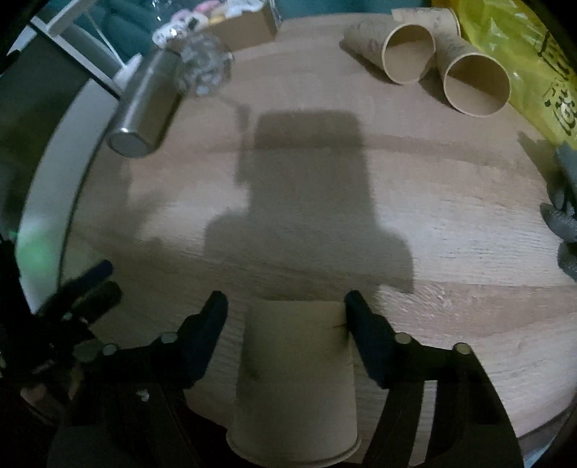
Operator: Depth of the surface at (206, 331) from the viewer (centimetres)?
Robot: 8.4
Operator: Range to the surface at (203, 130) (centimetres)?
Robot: 21.8
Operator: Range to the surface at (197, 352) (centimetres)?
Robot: 7.3
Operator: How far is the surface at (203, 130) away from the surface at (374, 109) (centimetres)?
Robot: 18.0
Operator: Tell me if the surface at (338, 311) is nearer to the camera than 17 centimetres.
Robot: yes
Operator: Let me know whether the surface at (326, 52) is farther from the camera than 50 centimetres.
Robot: no
